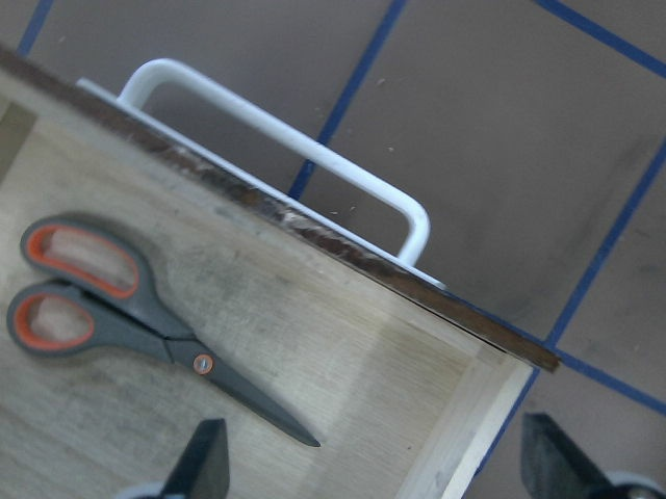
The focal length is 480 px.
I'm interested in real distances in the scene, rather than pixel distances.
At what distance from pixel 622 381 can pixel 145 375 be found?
374mm

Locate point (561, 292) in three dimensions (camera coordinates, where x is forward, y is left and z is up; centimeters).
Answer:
(39.4, -18.5, -3.4)

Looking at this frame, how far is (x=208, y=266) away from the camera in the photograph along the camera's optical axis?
0.27m

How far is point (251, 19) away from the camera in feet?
1.21

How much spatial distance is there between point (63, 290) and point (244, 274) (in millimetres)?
97

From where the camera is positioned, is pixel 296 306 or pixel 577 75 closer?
pixel 296 306

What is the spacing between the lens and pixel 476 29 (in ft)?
1.21

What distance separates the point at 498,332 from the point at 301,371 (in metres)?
0.12

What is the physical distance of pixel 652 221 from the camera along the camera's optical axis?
1.271 ft

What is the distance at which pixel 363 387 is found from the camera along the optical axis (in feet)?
0.92

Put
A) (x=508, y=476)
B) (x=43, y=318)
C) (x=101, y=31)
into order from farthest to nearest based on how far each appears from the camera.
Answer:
(x=508, y=476) → (x=101, y=31) → (x=43, y=318)

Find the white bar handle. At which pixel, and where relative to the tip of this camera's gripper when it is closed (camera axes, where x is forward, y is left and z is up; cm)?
[309,148], offset (8.3, 2.5, 11.0)

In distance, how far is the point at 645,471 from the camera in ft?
1.35

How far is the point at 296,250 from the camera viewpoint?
25.7cm

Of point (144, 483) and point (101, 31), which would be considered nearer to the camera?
point (144, 483)

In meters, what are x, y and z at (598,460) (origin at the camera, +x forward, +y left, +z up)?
(0.411, -0.226, -0.179)

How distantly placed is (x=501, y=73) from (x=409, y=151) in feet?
0.30

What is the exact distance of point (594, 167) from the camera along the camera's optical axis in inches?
15.06
